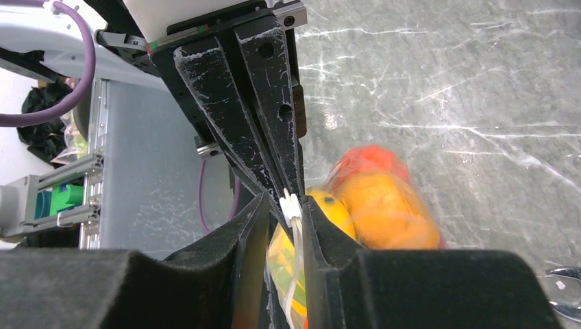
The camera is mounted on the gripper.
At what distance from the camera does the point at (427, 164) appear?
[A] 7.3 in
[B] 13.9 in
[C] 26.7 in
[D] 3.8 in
B
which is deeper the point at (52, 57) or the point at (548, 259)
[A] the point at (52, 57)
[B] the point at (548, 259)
A
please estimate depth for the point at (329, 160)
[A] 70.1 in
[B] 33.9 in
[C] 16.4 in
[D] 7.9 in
C
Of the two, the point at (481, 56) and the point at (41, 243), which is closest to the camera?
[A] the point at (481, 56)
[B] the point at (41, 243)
A
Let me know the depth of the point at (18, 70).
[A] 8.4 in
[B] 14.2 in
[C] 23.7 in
B
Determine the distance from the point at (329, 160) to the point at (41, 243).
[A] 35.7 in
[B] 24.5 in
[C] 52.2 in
A
